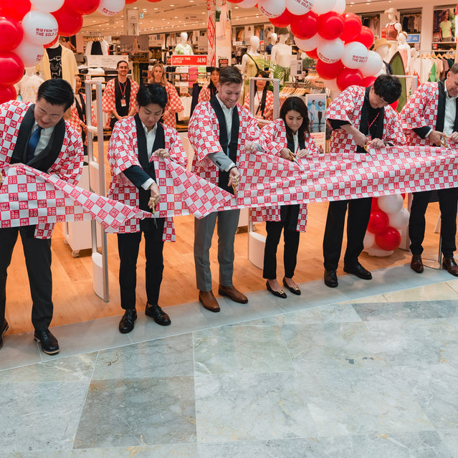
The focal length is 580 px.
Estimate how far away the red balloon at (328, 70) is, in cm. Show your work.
Endpoints: (315, 67), (345, 68)
Actual span ≈ 26.7 cm
Span in pixels = √((345 - 315)² + (68 - 67)²) = 30 px
Distance from the camera = focal length × actual span / span in pixels = 580 × 26.7 / 30 = 516.2 cm
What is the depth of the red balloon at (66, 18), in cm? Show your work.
Endpoints: (63, 5), (63, 36)
Actual span ≈ 22.3 cm
Span in pixels = 36 - 5 = 31 px
Distance from the camera = focal length × actual span / span in pixels = 580 × 22.3 / 31 = 417.2 cm
